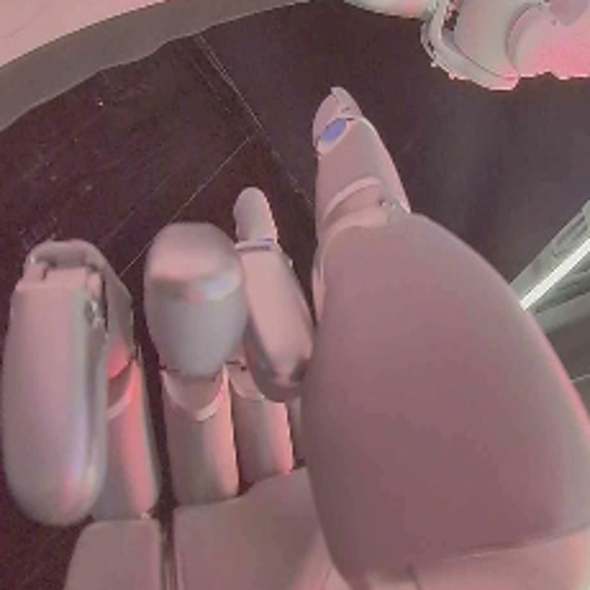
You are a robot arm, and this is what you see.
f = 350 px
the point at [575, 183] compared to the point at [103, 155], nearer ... point at [103, 155]
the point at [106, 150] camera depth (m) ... 0.728
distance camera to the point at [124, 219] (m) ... 0.767
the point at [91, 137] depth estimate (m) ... 0.699
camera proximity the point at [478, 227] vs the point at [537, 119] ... point at [537, 119]
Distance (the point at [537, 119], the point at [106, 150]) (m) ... 1.277
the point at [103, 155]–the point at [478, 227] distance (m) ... 1.177
